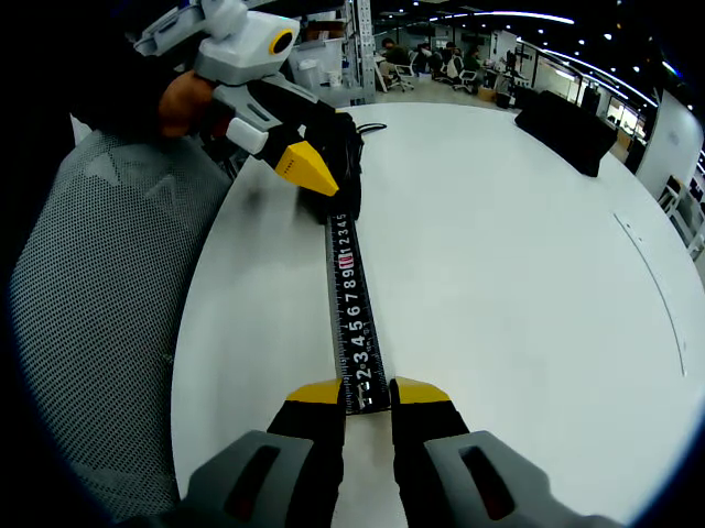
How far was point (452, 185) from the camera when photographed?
231mm

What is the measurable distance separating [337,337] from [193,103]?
223 mm

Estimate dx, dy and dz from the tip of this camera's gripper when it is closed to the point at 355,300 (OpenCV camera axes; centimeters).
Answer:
(-0.7, -4.3, 1.8)

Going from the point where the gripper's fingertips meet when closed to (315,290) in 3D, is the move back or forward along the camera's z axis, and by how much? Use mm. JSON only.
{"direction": "forward", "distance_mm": 41}

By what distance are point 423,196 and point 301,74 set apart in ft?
3.350

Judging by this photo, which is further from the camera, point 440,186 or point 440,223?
point 440,186

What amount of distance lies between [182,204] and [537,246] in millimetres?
377

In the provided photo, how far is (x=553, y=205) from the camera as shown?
20.8cm

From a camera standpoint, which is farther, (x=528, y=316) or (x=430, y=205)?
(x=430, y=205)

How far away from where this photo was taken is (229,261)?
19.2 cm

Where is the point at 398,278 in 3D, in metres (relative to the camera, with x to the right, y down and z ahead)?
(0.027, 0.006, 0.167)

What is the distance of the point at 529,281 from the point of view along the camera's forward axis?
0.506ft

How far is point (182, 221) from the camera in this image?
0.203m

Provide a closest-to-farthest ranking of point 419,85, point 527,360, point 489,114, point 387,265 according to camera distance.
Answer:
point 527,360 → point 387,265 → point 489,114 → point 419,85

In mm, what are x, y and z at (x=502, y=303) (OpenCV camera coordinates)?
(103, 24, 147)

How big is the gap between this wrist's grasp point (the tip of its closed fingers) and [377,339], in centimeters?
2.3

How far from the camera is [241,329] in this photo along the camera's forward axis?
0.151 metres

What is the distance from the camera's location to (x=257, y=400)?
121 mm

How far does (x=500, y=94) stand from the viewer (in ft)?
8.630

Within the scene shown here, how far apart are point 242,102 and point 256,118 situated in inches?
0.87

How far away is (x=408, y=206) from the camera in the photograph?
0.213 m

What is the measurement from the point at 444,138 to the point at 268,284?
1.082 ft

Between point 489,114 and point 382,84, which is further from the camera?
point 382,84

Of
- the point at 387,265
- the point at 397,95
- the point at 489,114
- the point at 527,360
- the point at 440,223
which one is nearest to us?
the point at 527,360

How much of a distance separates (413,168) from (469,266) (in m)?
0.147

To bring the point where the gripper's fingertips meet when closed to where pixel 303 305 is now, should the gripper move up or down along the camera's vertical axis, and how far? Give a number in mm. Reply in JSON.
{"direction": "up", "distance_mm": 37}

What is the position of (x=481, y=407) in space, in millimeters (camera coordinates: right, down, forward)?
(72, 82, 108)
